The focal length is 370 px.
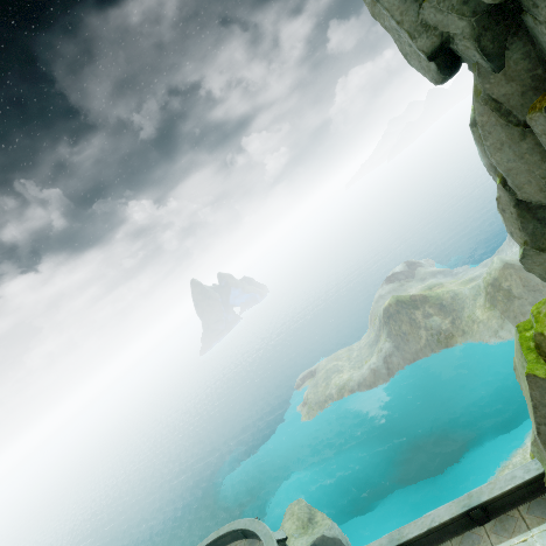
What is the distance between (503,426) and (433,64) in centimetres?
3848

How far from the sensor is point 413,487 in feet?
120

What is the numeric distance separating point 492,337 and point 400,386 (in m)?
13.0

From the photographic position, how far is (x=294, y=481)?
152 feet

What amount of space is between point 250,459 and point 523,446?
43.7 m

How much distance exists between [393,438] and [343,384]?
1160cm

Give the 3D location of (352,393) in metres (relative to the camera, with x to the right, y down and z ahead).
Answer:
(11.56, 17.24, 53.91)

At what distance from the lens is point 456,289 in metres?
49.3

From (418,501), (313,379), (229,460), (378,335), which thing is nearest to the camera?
(418,501)

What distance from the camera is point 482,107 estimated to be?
27.9 feet

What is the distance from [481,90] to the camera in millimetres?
8355

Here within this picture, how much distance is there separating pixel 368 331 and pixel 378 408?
19529 millimetres

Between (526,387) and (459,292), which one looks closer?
(526,387)

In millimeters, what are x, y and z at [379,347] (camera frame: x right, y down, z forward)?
(15904, 10908, 55486)

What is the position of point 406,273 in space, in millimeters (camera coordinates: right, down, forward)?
(24359, 49, 67661)

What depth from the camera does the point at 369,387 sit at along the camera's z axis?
170 feet

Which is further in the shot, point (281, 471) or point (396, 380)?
point (281, 471)

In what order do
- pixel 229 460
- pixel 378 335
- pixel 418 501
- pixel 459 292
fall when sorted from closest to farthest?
1. pixel 418 501
2. pixel 459 292
3. pixel 378 335
4. pixel 229 460

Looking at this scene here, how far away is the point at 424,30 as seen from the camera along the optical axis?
8.00 meters

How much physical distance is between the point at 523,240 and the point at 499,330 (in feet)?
121

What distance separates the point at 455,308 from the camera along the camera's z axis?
47740mm

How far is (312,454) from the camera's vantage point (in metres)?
52.0
